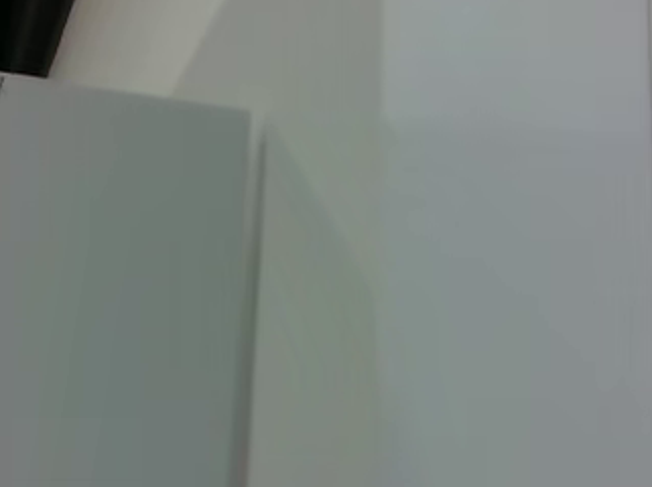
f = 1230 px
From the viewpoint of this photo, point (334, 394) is 45.1 inches away.
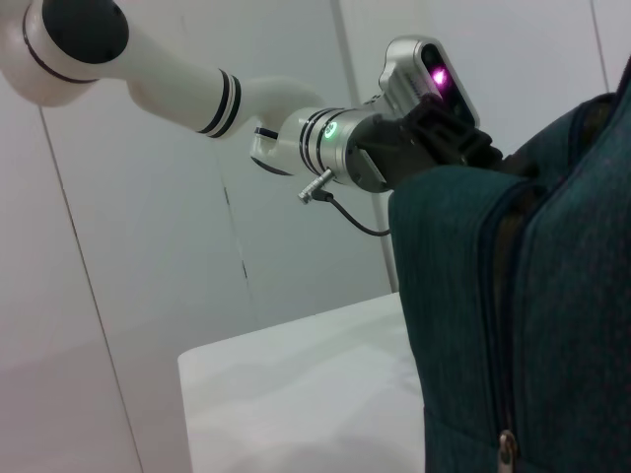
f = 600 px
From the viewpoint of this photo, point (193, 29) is 57.9 inches away.
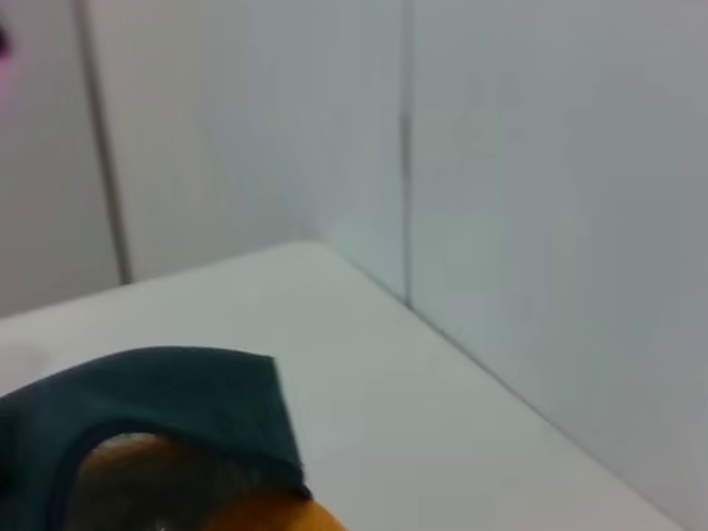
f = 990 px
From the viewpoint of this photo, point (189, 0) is 37.1 inches away.
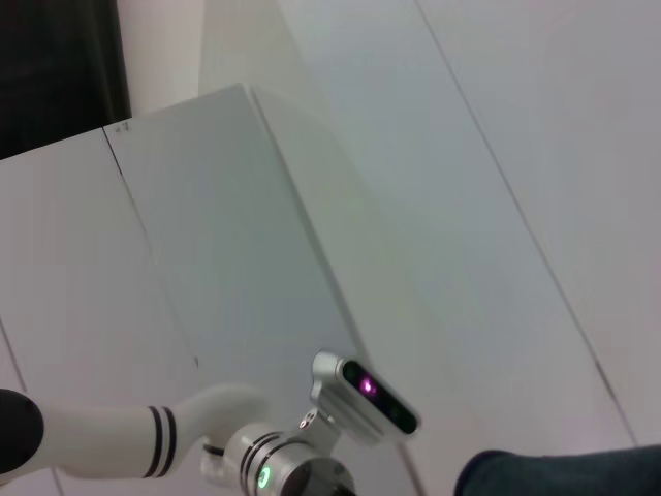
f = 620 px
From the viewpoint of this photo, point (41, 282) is 58.9 inches away.
